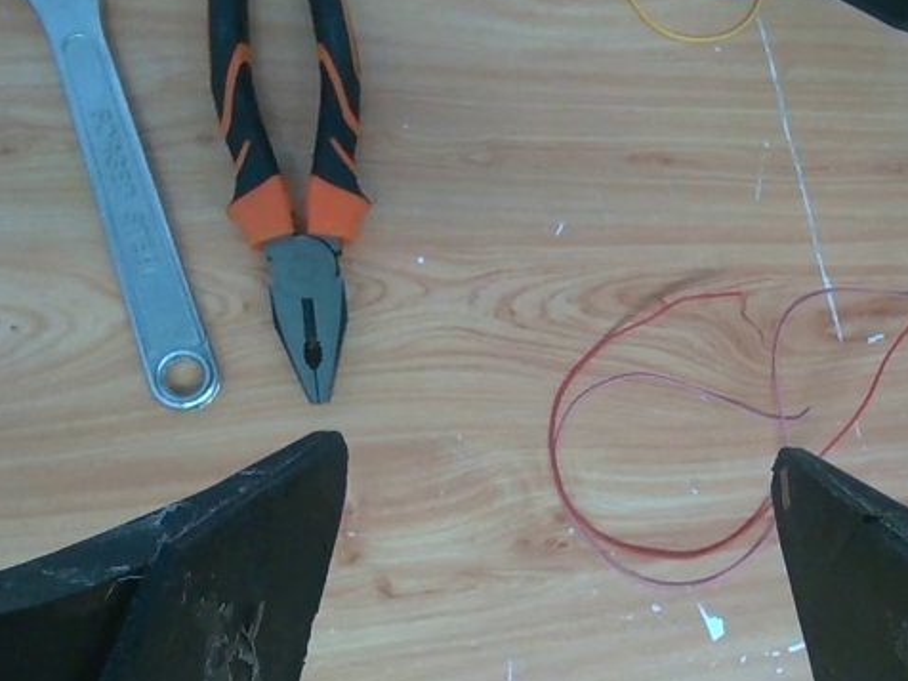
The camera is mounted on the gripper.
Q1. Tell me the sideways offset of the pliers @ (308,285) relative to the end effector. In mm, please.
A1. left 103

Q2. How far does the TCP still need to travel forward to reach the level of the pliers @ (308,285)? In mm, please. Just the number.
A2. 132

